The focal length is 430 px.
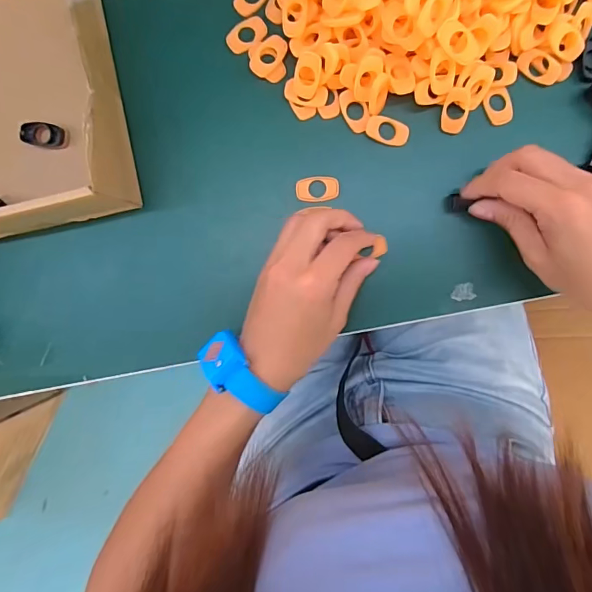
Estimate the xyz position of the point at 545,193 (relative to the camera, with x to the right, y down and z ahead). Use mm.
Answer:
(153, -63, 252)

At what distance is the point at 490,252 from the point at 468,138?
0.090 m

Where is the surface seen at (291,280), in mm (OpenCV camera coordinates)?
(-2, -10, 271)

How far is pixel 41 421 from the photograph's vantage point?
42.77 inches

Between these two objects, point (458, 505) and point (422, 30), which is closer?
point (458, 505)

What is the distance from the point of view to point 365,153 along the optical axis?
0.328 m

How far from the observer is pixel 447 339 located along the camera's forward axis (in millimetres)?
463

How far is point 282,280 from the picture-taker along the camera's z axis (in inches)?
10.83

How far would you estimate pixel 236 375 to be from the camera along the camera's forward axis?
29.2cm

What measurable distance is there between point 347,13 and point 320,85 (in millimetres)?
51

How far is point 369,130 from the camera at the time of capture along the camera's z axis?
319 mm

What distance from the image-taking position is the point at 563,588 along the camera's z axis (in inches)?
6.85

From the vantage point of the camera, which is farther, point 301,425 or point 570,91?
point 301,425

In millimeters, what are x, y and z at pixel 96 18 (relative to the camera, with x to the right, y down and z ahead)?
(-148, -206, 314)

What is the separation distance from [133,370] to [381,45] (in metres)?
0.322

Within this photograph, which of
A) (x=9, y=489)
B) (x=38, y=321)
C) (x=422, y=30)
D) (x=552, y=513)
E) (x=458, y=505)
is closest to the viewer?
(x=552, y=513)

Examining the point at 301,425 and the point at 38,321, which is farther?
the point at 301,425

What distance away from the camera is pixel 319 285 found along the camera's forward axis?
0.271 metres

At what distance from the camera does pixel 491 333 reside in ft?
1.505

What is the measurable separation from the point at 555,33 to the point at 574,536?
1.027ft

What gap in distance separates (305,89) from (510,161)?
15.7 centimetres

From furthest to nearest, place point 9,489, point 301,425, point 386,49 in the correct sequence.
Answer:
point 9,489
point 301,425
point 386,49

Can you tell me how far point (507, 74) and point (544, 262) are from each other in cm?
14.6
